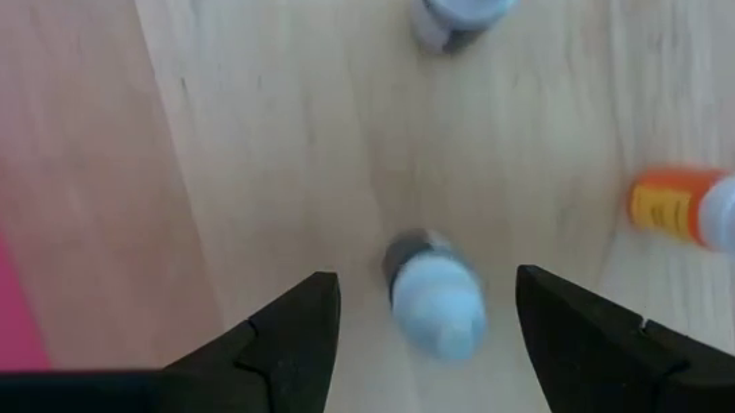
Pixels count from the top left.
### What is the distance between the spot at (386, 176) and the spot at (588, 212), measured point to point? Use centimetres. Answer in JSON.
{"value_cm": 5.6}

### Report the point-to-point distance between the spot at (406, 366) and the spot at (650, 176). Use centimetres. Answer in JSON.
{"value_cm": 8.2}

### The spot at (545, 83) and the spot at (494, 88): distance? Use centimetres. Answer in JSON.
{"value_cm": 1.4}

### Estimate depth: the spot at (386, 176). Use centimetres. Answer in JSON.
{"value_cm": 11.3}

